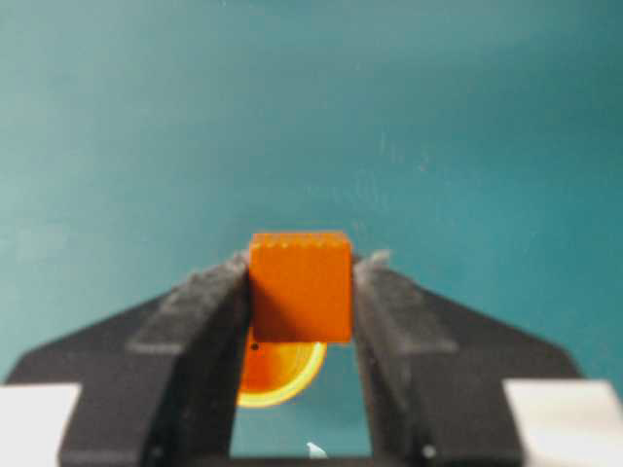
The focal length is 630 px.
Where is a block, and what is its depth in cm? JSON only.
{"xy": [300, 286], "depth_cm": 13.8}
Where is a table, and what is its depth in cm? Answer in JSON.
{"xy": [467, 117], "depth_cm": 34.8}
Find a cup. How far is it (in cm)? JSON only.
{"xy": [282, 368], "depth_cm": 28.2}
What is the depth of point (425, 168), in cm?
33.9
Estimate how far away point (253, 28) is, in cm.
34.8
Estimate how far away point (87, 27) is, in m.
0.340
